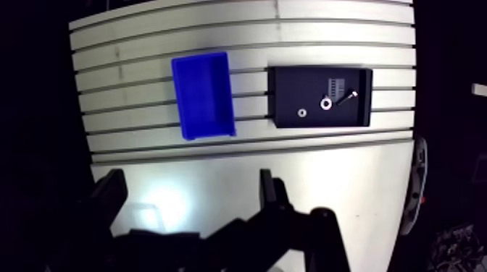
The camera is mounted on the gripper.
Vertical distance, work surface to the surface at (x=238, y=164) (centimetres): 0.0
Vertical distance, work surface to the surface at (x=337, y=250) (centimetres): 49.1
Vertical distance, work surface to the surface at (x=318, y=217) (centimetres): 47.0
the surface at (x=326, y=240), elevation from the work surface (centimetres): 48.5
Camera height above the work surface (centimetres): 57.0
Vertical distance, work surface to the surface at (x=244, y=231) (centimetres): 48.2
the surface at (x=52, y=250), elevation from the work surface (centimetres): 49.1
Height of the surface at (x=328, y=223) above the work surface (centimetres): 47.5
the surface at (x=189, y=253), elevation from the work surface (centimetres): 49.7
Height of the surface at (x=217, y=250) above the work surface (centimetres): 49.4
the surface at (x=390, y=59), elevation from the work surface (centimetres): 0.0
